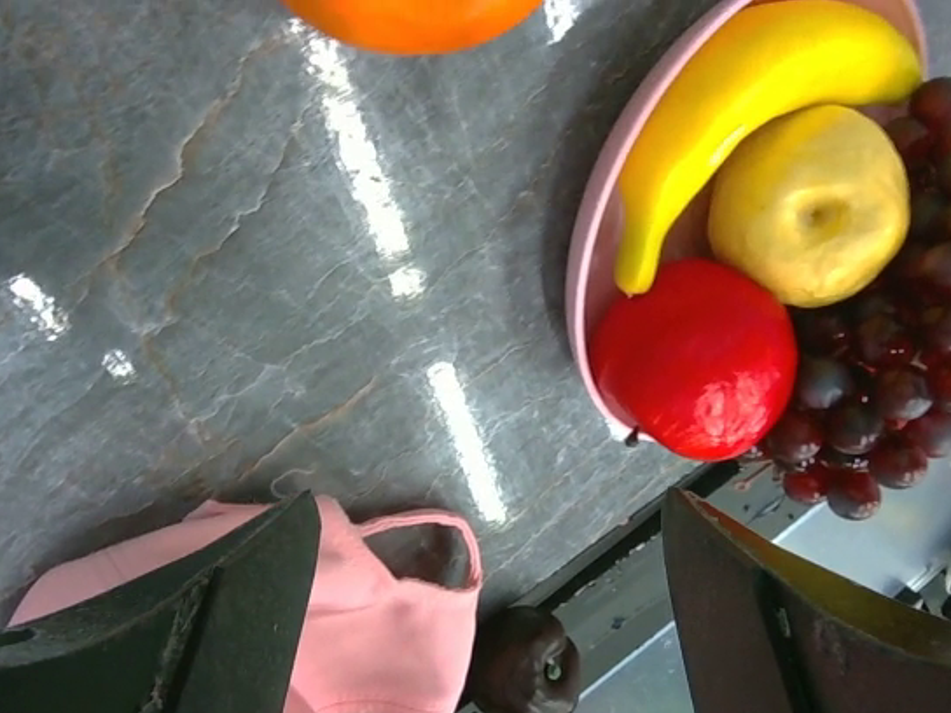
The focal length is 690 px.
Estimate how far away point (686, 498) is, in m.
0.135
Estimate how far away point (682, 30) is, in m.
0.242
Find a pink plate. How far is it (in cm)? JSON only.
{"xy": [593, 290], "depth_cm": 26.2}
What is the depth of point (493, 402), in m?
0.288
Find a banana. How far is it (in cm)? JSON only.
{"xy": [784, 58], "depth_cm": 21.9}
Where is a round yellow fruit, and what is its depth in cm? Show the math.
Position in the image: (810, 200)
Opposite edges: (759, 281), (870, 120)
Apparent size = √((870 - 759)² + (281 - 120)²) = 196 px
True size ≈ 6.7 cm
Distance = focal length × true size / apparent size = 690 × 6.7 / 196 = 23.6 cm
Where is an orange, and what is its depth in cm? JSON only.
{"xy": [394, 25], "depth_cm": 14.0}
